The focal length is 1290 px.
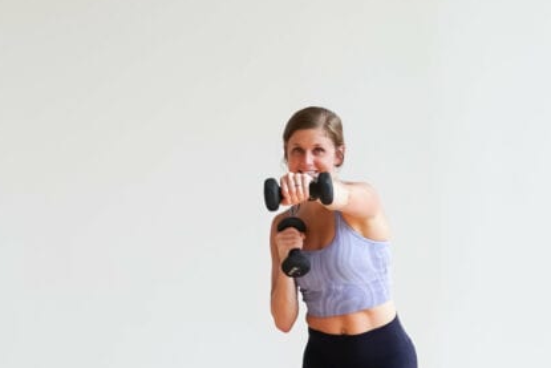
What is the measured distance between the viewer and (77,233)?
4.85 metres

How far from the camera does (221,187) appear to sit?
483 cm

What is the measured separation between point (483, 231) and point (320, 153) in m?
1.50

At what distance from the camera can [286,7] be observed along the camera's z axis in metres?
4.84

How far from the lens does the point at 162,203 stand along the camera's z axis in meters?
4.83

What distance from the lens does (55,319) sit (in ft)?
15.9

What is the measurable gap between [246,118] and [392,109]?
1.79ft

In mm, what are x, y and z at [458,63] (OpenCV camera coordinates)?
(682, -449, 4818)

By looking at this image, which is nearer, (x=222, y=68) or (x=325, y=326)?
(x=325, y=326)

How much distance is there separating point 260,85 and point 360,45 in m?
0.40

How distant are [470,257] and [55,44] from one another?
5.74ft

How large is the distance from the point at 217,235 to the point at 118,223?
0.37 meters

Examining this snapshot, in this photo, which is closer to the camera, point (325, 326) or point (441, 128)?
point (325, 326)

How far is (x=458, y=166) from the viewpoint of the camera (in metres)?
4.82

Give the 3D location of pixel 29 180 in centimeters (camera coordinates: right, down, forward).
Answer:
(-92, -1, 485)

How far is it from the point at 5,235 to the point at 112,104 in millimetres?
638

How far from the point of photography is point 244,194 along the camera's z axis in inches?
190

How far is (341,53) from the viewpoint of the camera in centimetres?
482

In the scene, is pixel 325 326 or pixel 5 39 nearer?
pixel 325 326

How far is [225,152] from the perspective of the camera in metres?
4.83

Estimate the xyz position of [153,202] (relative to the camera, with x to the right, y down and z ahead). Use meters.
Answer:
(-0.46, 0.07, 4.84)
